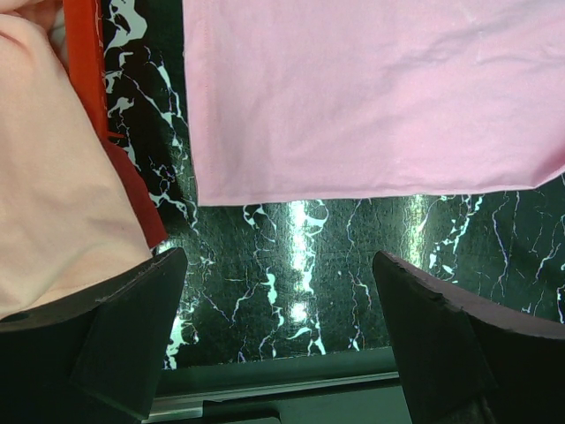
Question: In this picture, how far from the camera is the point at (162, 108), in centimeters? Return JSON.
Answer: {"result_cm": 26.9}

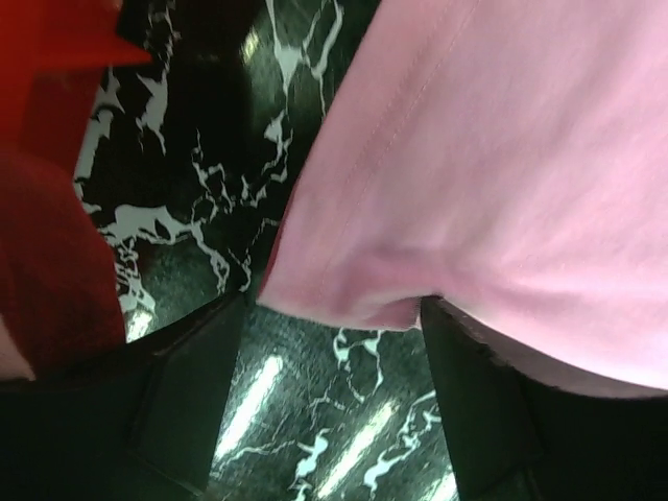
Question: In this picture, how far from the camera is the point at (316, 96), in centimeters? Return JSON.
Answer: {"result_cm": 12.0}

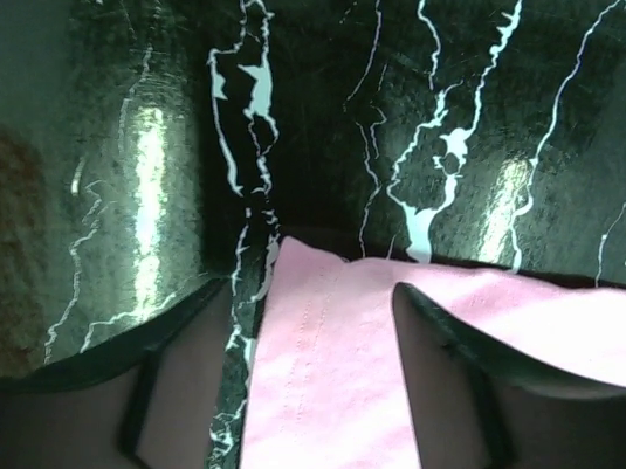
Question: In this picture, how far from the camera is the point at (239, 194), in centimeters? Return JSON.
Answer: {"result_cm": 14.9}

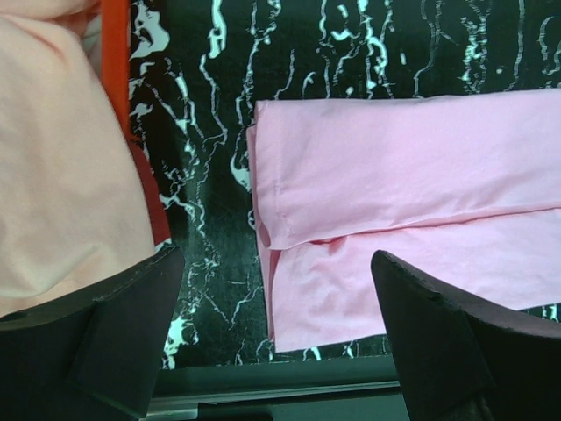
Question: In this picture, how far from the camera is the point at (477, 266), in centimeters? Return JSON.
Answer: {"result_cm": 34.6}

